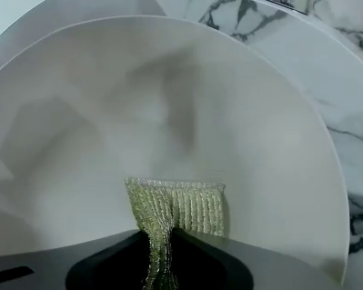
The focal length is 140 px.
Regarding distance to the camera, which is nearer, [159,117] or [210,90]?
[210,90]

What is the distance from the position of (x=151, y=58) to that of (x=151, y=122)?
0.210 ft

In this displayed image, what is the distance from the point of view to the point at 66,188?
4.50 inches

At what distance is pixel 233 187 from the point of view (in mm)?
109

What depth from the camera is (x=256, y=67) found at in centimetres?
9.7

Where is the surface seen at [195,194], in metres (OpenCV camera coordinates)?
(0.012, 0.042, 0.111)

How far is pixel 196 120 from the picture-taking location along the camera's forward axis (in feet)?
0.45

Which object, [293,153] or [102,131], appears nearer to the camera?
[293,153]

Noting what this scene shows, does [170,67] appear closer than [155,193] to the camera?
No

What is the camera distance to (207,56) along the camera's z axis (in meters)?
0.11

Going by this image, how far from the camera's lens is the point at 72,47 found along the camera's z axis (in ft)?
0.30

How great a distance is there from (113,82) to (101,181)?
10.5cm

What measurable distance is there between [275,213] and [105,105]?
0.18 meters

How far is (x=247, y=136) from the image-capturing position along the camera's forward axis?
108 millimetres

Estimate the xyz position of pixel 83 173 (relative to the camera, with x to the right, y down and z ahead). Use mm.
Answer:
(-105, 29, 124)

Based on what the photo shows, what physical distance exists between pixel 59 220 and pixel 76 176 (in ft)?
0.17

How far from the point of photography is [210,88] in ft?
0.39

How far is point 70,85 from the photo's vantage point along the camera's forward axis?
107mm

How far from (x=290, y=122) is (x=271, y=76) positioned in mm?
36

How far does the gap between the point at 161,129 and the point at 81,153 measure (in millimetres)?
91

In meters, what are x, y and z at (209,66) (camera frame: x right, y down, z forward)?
(0.025, -0.068, 0.113)
